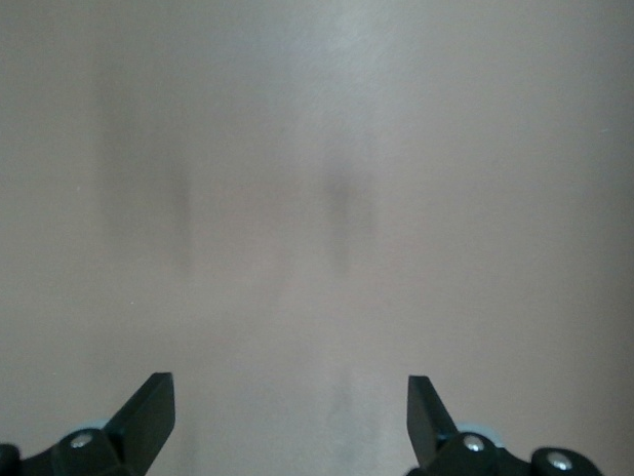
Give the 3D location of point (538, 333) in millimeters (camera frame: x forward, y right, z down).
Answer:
(245, 138, 60)

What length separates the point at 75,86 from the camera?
231 mm

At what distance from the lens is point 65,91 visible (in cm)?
23.1

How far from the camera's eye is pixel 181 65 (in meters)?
0.234

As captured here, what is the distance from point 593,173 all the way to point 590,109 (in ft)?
0.133

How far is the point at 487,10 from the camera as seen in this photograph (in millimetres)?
241

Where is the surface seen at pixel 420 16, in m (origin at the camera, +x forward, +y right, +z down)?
(0.240, 0.063, -0.135)

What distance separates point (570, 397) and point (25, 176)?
356 millimetres

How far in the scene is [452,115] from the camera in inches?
9.52

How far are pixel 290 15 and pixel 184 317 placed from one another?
190mm

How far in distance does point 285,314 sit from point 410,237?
8.9 cm

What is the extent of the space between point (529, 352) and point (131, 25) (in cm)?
31.1

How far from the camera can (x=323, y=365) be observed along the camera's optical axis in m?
0.238

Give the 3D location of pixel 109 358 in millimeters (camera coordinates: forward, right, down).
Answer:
(232, -122, 71)

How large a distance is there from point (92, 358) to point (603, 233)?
32.1 cm

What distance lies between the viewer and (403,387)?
0.240 meters

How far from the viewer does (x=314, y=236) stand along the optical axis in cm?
23.9

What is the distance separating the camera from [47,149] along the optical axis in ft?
0.758
